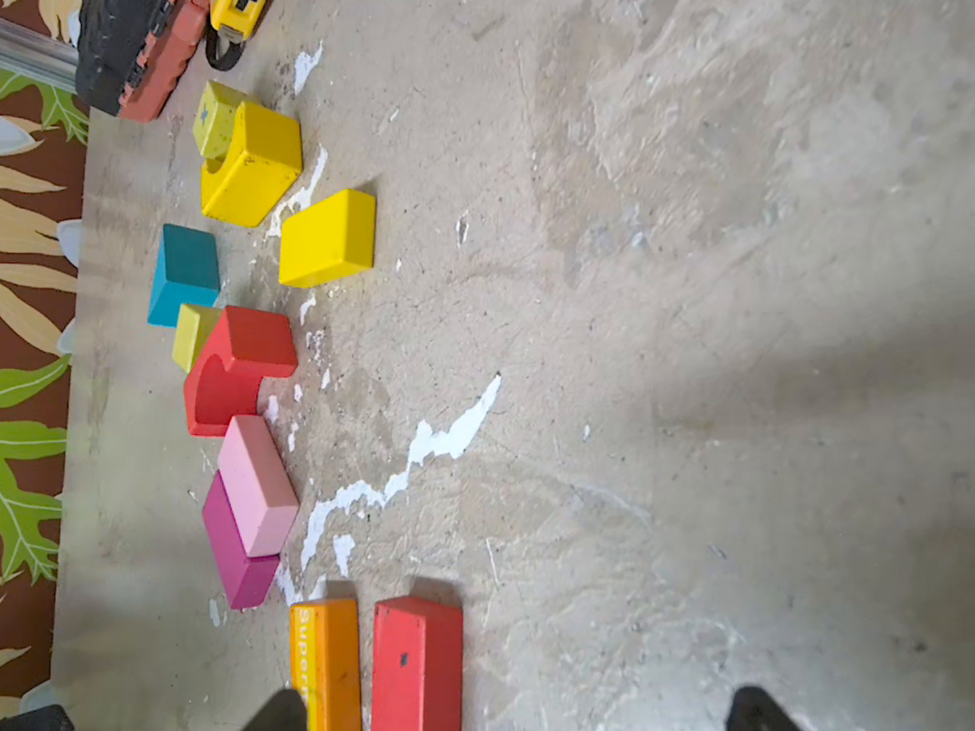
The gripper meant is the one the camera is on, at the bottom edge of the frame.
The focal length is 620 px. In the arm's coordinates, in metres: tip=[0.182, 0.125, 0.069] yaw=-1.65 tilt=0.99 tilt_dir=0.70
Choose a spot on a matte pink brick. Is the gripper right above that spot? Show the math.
Matte pink brick: pixel (256, 483)
Spot straight below the gripper: (710, 652)
Gap right in the image ≈ -0.207 m
Gap up in the image ≈ 0.036 m
Image right, in the arm's axes = (cos(yaw), sin(yaw)) = (cos(-1.65), sin(-1.65)) = (-0.079, -0.997)
Image up, in the arm's axes = (-sin(yaw), cos(yaw)) = (0.997, -0.079)
Move = gap right * image right + gap up * image up = -0.207 * (-0.079, -0.997) + 0.036 * (0.997, -0.079) = (0.052, 0.204) m
New position = tip + move = (0.182, 0.125) + (0.052, 0.204) = (0.234, 0.329) m
Length of the move = sqrt(0.052^2 + 0.204^2) = 0.211 m
Lined up (within 0.02 m)? 0.211 >= 0.02, so no
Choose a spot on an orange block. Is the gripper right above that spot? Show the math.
Orange block: pixel (323, 620)
Spot straight below the gripper: (710, 652)
Gap right in the image ≈ -0.147 m
Gap up in the image ≈ -0.011 m (measured in the arm's xy plane; from this camera angle, the point appears above the landing spot)
Image right, in the arm's axes = (cos(yaw), sin(yaw)) = (cos(-1.65), sin(-1.65)) = (-0.079, -0.997)
Image up, in the arm's axes = (-sin(yaw), cos(yaw)) = (0.997, -0.079)
Move = gap right * image right + gap up * image up = -0.147 * (-0.079, -0.997) + (-0.011) * (0.997, -0.079) = (0.001, 0.147) m
New position = tip + move = (0.182, 0.125) + (0.001, 0.147) = (0.183, 0.272) m
Length of the move = sqrt(0.001^2 + 0.147^2) = 0.147 m
Lined up (within 0.02 m)? 0.147 >= 0.02, so no
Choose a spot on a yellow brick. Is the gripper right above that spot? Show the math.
Yellow brick: pixel (329, 232)
Spot straight below the gripper: (710, 652)
Gap right in the image ≈ -0.148 m
Gap up in the image ≈ 0.129 m
Image right, in the arm's axes = (cos(yaw), sin(yaw)) = (cos(-1.65), sin(-1.65)) = (-0.079, -0.997)
Image up, in the arm's axes = (-sin(yaw), cos(yaw)) = (0.997, -0.079)
Move = gap right * image right + gap up * image up = -0.148 * (-0.079, -0.997) + 0.129 * (0.997, -0.079) = (0.140, 0.137) m
New position = tip + move = (0.182, 0.125) + (0.140, 0.137) = (0.322, 0.262) m
Length of the move = sqrt(0.140^2 + 0.137^2) = 0.196 m
Lined up (within 0.02 m)? 0.196 >= 0.02, so no
